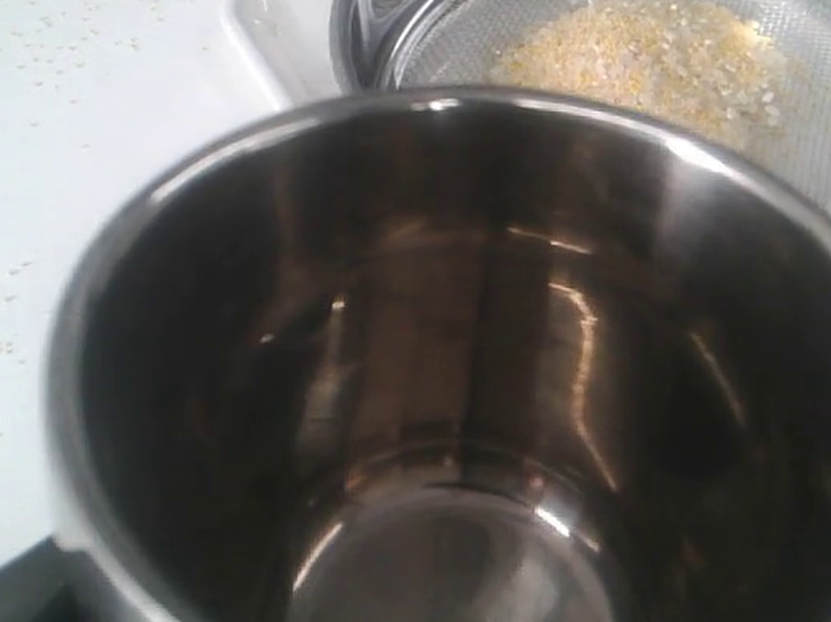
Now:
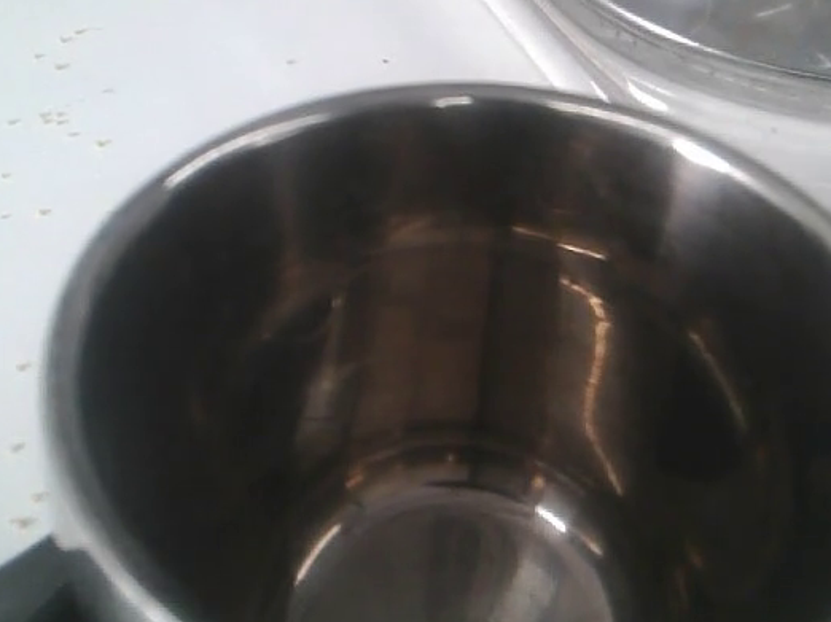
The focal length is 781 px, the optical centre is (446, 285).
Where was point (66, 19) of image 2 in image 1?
[15, 255]
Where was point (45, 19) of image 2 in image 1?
out of view
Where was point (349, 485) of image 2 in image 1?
moved
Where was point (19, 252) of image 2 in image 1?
out of view
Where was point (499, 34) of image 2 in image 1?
hidden
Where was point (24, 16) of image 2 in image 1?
out of view
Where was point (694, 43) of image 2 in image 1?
hidden
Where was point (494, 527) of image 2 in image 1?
on the gripper
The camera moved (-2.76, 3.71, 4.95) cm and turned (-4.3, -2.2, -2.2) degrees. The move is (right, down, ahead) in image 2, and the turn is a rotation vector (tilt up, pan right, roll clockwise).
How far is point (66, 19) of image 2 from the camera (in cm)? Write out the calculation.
Same point in image 1: (15, 255)
Lens distortion: small
With the camera's turn undone = (15, 255) rotated by (4.3, 2.2, 2.2) degrees = (53, 181)
Disparity in y = 181 - 19 = 162 px
Pixels from centre = 181 - 285 = -104 px
Depth = (focal length · move down - pixels from centre · move ahead) / disparity = (781 · 3.71 - (-104) · 4.95) / 162 = (2897.51 - (-514.8)) / 162 = 3412.31 / 162 = 21.1 cm
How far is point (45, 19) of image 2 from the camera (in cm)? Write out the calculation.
Same point in image 1: out of view, so can't triangulate
Depth by eye ≈ 21.5 cm
